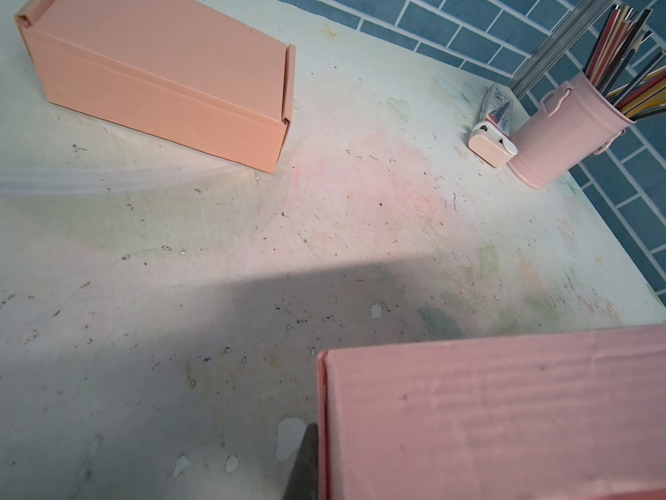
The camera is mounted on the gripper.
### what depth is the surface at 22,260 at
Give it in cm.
14.0 centimetres

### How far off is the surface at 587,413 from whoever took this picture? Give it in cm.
6.9 centimetres

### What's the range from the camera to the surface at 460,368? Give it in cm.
7.8 centimetres

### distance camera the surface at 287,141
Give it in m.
0.267 metres

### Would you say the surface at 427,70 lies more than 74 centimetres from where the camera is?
no

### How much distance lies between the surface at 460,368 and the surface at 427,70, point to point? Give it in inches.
21.0 inches

